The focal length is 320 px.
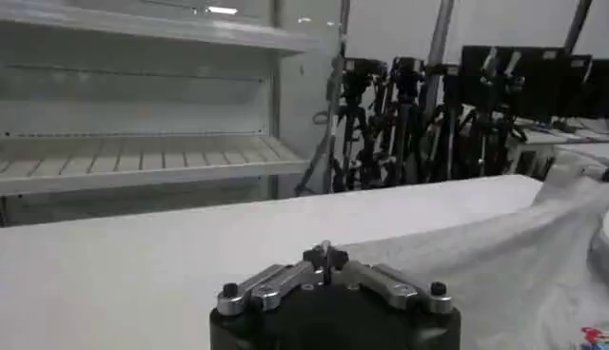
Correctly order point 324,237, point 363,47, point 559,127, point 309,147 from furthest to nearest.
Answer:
point 559,127 > point 363,47 > point 309,147 > point 324,237

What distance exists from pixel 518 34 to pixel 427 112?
1.123 metres

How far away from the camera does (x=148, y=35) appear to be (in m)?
0.727

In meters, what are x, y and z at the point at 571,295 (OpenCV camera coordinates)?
(0.310, 0.135, 0.363)

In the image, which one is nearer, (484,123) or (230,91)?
(230,91)

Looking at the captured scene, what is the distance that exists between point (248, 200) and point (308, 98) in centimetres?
50.4

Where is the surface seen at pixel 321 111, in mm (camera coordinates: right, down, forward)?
(69, -293, 1370)

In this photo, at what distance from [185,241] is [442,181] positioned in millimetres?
1269

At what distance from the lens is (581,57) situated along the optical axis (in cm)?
162.0

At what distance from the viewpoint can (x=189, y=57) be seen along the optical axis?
110.3cm

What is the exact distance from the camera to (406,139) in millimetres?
1474

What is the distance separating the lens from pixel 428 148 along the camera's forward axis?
5.388ft

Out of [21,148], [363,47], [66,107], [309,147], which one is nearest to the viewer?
[21,148]

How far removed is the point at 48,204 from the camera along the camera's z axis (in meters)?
1.043

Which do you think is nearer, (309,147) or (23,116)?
(23,116)

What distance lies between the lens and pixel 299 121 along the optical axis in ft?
4.463

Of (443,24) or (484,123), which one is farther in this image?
(443,24)

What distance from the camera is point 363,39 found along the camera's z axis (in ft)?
5.157

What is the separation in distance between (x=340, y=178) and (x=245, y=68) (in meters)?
0.557

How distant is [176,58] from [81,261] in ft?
2.966

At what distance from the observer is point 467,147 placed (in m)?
1.441

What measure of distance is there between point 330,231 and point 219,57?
917mm

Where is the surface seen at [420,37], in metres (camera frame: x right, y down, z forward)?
(0.639, -0.788, 1.738)
